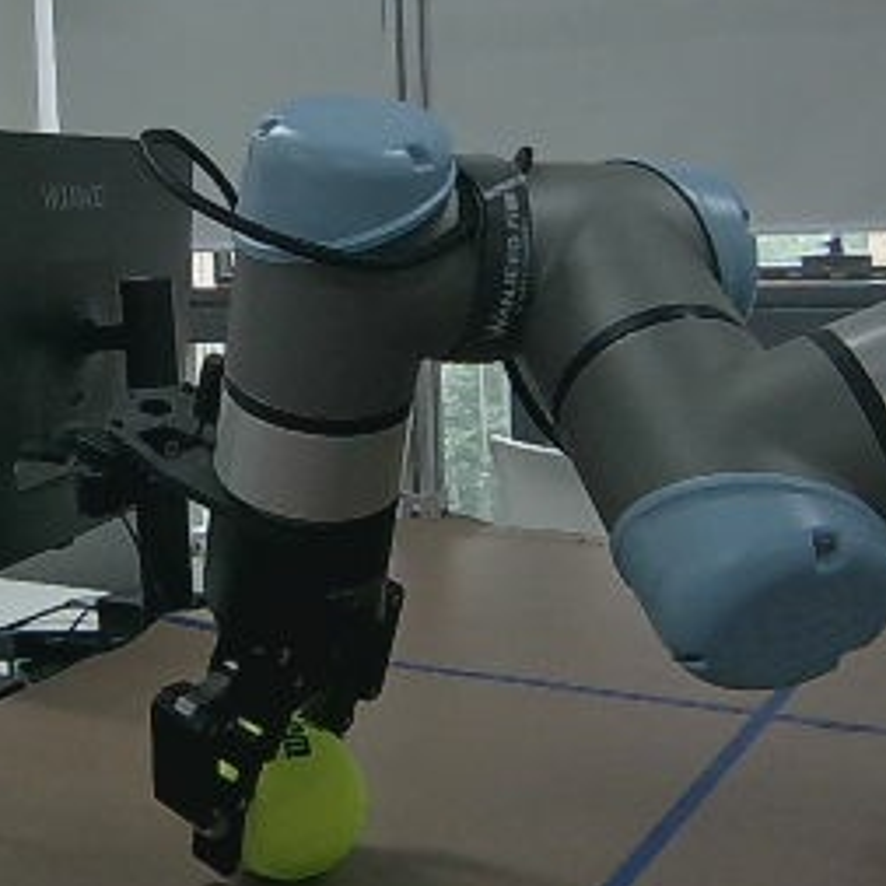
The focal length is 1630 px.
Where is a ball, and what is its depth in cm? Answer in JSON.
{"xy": [309, 803], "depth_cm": 67.9}
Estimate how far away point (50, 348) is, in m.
1.223
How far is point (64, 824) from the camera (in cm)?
76.7
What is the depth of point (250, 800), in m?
0.661
